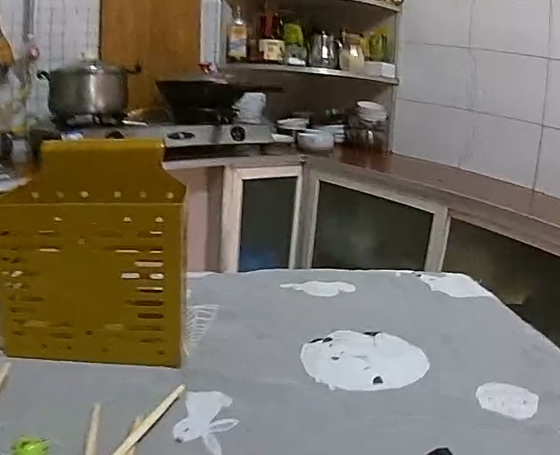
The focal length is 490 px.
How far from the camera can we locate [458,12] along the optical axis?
1.74 meters

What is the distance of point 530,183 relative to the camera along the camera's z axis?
5.371 ft

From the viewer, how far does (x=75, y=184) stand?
391 millimetres

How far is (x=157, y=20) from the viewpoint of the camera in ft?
5.74

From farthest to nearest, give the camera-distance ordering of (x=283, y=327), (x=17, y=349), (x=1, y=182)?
(x=1, y=182), (x=283, y=327), (x=17, y=349)

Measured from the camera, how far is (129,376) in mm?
343

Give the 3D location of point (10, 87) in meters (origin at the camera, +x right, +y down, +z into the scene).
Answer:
(-0.880, -0.510, 1.427)

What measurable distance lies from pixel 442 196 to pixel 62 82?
111.4 cm

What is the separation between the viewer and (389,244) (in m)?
1.48

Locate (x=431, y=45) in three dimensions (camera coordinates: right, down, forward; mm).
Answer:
(632, -760, 1855)

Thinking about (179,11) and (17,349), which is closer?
(17,349)

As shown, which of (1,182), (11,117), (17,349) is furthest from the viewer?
(11,117)

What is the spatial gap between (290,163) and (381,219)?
1.185ft

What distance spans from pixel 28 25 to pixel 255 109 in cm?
94.1

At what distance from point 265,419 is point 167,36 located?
1783 mm

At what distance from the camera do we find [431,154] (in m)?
1.94

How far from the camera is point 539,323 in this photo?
3.792 feet

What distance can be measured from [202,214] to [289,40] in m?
0.93

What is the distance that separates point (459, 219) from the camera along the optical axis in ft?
4.15

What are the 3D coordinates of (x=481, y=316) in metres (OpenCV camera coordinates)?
(0.228, 0.091, 0.508)

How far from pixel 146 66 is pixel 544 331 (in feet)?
5.28

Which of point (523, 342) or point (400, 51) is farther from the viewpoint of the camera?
point (400, 51)

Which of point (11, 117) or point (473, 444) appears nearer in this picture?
point (473, 444)
